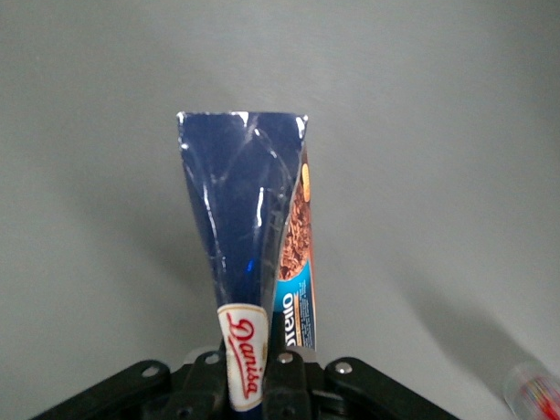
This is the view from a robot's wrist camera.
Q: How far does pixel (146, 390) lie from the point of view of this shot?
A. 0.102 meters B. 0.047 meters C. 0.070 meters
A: A. 0.102 meters
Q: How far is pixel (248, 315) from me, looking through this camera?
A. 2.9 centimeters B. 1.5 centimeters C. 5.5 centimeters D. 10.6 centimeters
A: D. 10.6 centimeters
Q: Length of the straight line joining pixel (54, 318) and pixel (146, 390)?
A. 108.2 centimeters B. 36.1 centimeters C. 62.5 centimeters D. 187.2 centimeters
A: B. 36.1 centimeters
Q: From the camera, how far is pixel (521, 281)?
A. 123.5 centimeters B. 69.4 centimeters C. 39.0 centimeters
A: C. 39.0 centimeters
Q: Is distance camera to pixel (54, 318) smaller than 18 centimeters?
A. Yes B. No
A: B. No
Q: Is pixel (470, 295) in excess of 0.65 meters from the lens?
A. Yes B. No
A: B. No
